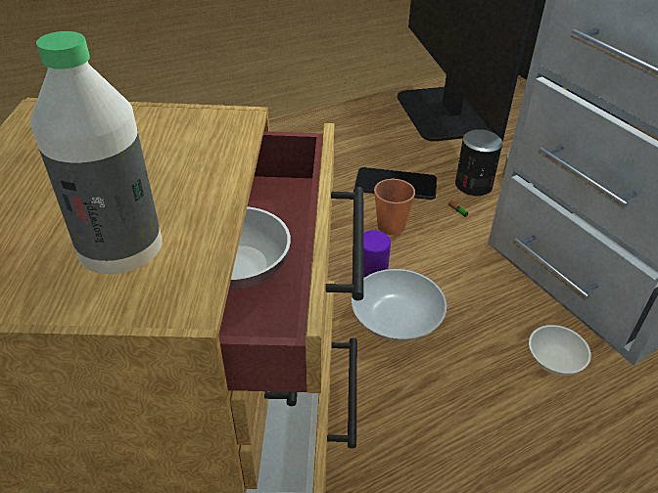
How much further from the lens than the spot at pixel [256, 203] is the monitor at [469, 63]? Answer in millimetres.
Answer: 511 mm
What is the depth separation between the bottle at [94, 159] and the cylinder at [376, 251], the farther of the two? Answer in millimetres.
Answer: 528 mm
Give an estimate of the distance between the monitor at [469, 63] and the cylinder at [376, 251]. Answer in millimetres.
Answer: 507 mm
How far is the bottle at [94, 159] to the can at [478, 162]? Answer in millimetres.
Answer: 820 mm
